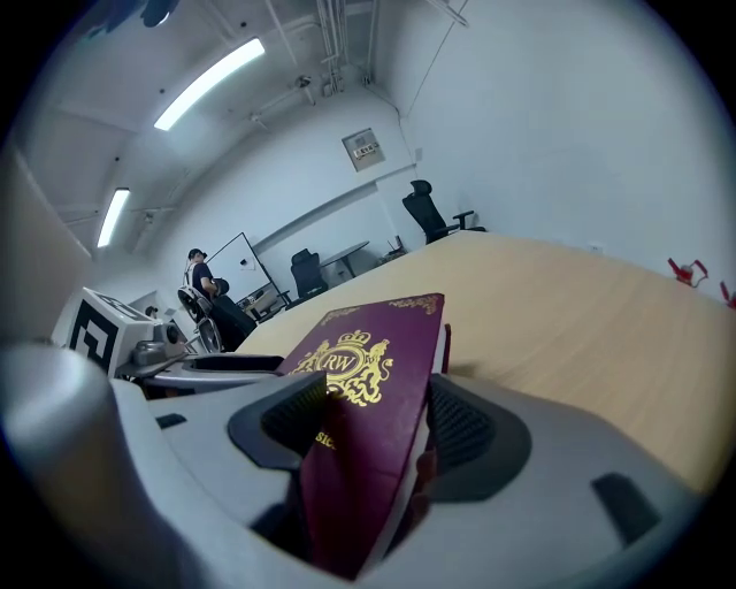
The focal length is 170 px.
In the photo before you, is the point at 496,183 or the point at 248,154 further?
the point at 248,154

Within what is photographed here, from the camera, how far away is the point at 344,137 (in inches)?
76.72

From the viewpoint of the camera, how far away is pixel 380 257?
8.785 feet

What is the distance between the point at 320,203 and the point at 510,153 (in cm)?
226.6

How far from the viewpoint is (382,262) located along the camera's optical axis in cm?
248.7

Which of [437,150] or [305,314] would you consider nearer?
[305,314]

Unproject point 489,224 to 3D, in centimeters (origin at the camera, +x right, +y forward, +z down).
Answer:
(115.8, 148.5, -66.6)

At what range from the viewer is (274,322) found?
0.652 meters

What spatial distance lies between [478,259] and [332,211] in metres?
2.458

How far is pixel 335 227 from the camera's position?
2482mm

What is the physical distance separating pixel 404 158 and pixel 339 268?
191.5 cm

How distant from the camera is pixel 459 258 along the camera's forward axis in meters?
0.423

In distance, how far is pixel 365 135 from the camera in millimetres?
1951

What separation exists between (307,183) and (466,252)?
8.342ft

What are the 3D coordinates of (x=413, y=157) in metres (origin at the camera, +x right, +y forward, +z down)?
(0.573, 2.080, -1.915)

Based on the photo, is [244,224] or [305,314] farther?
[244,224]

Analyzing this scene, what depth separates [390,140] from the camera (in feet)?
6.540

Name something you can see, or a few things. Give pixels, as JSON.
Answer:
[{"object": "book", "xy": [368, 369]}]
